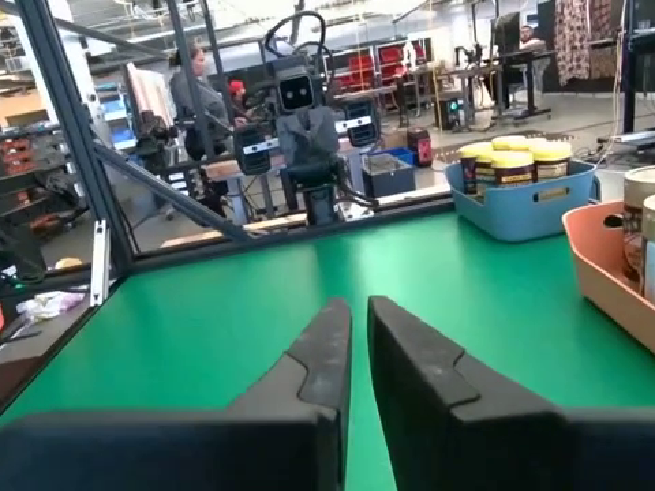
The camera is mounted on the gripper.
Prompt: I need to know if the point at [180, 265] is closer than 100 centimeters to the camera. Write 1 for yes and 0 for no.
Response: 1

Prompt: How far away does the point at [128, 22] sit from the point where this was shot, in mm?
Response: 3634 millimeters

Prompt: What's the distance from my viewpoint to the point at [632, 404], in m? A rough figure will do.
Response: 0.30 meters

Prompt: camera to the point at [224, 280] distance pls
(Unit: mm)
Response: 644 millimeters

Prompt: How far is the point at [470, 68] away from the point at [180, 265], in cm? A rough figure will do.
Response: 426 centimeters

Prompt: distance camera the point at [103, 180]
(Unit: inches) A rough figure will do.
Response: 29 inches

